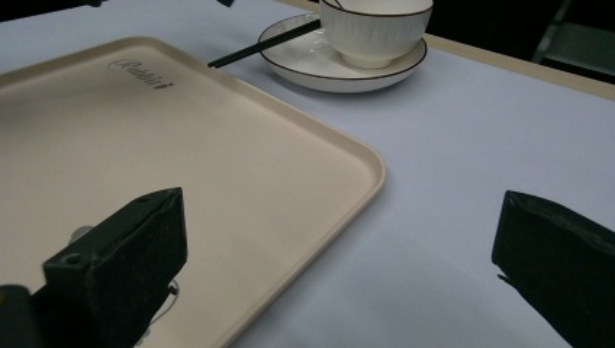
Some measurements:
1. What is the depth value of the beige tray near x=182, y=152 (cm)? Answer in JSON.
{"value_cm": 25.7}
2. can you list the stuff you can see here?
tray, cup, saucer, dark stick, table, gripper jaws
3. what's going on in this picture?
a robot gripper's dark jaws are over a pale table with a beige tray on it and a white cup on a saucer near the back.
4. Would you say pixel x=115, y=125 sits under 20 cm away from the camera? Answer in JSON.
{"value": false}
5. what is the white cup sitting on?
a saucer
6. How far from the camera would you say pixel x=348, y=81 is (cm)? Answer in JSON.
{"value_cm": 28.6}
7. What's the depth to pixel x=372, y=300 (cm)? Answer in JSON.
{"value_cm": 17.4}
